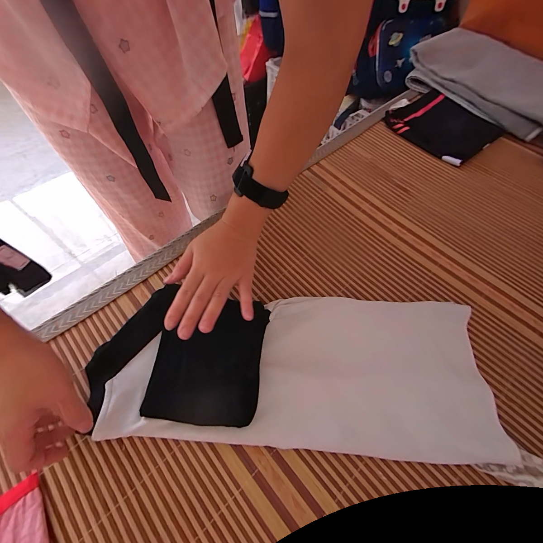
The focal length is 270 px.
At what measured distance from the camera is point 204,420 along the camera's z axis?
11.68 inches

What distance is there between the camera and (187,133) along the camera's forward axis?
1.379 feet

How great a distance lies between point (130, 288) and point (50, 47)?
286 millimetres

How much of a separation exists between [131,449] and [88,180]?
16.29 inches

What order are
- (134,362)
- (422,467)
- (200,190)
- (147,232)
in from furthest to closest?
(147,232) → (200,190) → (134,362) → (422,467)

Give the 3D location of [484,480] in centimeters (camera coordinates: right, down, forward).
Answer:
(22.2, 21.9, 27.9)

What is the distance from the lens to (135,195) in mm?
491

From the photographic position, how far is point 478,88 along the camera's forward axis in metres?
0.620

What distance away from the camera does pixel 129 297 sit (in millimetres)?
384

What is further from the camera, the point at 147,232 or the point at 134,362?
the point at 147,232

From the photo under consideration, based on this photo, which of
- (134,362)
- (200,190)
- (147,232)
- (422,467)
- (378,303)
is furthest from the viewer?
(147,232)

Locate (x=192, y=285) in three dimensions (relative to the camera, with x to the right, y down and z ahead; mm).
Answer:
(-90, 16, 306)

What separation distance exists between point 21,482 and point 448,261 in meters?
0.595

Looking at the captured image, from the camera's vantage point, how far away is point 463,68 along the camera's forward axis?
64.1cm

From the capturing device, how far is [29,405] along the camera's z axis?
22.5 centimetres

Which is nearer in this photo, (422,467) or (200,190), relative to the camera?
(422,467)

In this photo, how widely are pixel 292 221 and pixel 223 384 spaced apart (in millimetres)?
279

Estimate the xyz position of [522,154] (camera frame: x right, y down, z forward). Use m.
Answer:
(0.500, -0.232, 0.532)

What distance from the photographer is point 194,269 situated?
0.314 meters

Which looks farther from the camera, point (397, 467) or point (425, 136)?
point (425, 136)

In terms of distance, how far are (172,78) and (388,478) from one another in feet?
1.737

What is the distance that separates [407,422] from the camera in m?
0.290

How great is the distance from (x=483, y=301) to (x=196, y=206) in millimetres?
506
